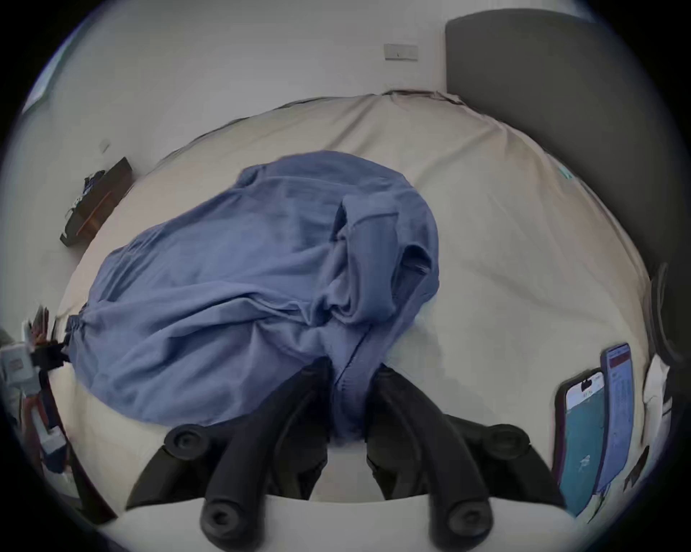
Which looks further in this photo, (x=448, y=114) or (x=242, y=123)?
(x=242, y=123)

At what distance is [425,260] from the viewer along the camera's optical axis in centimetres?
12.8

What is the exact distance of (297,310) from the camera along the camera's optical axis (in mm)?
129

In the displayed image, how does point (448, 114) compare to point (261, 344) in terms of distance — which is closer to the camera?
point (261, 344)

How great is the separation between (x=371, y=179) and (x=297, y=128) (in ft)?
1.365

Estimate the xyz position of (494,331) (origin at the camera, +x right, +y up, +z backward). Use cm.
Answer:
(11.0, -4.0, -12.2)

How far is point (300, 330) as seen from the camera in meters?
0.124

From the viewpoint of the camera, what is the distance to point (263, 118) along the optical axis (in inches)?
27.44

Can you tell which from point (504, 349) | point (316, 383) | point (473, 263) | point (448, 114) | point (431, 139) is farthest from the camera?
point (448, 114)

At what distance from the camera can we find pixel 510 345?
0.372 ft

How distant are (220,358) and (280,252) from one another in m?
0.098

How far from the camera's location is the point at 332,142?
336 mm

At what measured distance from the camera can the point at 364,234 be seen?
0.102 meters

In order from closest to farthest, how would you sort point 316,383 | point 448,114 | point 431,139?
point 316,383
point 431,139
point 448,114

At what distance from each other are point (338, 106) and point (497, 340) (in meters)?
0.836

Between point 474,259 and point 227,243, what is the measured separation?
24.1 centimetres

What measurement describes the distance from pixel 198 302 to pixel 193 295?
0.014m

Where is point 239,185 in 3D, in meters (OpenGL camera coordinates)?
(-0.139, 0.119, -0.228)

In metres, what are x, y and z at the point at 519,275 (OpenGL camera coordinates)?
(0.158, 0.001, -0.142)

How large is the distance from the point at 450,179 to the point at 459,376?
23.6cm

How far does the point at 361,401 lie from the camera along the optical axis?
89mm

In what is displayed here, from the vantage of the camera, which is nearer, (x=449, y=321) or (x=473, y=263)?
(x=449, y=321)

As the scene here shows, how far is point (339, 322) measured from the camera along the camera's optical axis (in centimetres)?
11.7
